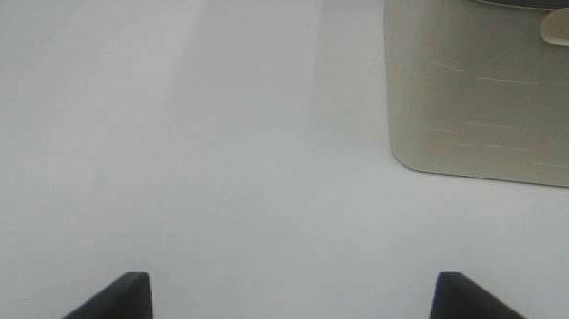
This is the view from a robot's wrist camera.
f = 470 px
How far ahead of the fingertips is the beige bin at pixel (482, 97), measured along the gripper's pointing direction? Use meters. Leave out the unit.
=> 0.284
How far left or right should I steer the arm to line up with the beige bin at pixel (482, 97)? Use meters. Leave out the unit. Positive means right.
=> 0.161
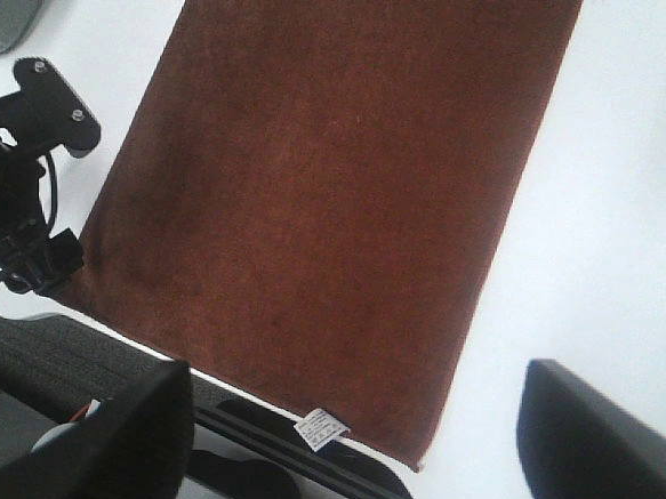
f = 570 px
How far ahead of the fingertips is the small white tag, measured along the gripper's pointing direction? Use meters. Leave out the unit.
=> 0.247
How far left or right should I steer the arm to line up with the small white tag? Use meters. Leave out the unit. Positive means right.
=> -0.021
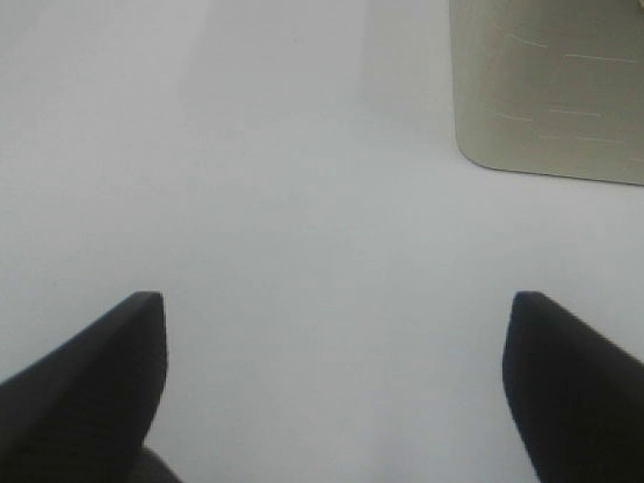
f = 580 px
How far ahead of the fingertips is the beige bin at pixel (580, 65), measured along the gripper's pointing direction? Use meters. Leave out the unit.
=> 0.278
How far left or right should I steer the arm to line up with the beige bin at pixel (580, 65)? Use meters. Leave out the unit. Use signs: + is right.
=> 0.164
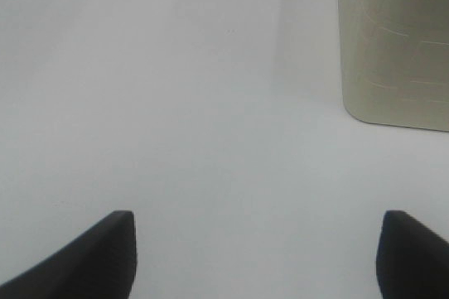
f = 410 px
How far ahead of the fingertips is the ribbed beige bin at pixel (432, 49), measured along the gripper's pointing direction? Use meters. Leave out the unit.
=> 0.277
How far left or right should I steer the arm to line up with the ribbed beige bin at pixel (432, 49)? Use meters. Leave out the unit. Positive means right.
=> 0.164
